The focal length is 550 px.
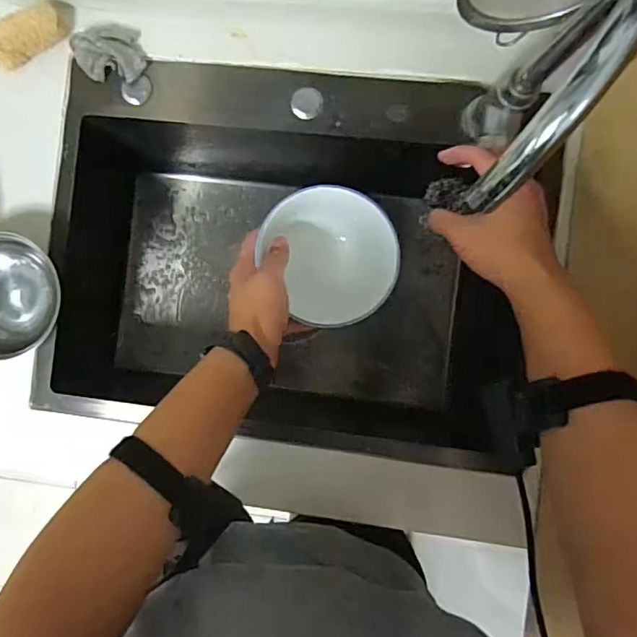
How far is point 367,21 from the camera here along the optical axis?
0.627 meters

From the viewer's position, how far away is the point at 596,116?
0.635m

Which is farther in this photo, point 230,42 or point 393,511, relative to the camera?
point 393,511

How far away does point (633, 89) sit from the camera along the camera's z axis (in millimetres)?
585

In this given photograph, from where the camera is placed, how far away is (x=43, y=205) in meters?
0.635

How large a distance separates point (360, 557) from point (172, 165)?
62.7cm

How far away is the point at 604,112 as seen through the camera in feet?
2.043

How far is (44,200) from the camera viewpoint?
25.04 inches

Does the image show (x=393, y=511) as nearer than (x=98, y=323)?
No

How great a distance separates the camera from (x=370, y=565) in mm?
546

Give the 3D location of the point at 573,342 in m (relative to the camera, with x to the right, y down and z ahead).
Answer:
(0.181, 0.018, 0.442)

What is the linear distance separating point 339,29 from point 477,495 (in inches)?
27.64

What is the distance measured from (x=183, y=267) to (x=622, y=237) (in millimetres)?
606

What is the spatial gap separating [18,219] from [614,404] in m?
0.639

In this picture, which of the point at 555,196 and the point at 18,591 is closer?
the point at 18,591

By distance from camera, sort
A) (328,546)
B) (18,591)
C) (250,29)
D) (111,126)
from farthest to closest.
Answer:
1. (111,126)
2. (250,29)
3. (328,546)
4. (18,591)

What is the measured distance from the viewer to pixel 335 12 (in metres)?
0.623

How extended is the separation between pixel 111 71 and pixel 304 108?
0.243 meters

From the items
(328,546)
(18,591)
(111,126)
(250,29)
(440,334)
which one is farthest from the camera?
(440,334)

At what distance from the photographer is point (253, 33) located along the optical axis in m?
0.645

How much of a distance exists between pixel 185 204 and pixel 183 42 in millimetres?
280

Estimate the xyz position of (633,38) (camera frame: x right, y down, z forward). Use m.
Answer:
(0.168, -0.155, 0.334)

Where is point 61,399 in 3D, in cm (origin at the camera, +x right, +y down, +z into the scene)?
(-33.0, 10.4, 65.1)
